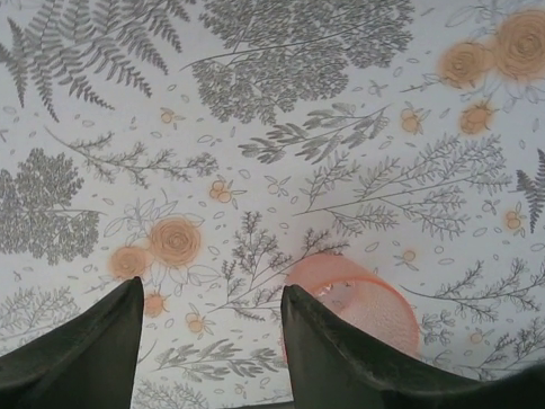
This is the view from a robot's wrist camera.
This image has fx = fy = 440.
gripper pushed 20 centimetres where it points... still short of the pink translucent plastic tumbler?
No.
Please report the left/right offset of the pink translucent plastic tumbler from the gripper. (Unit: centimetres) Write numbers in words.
Right eleven centimetres.
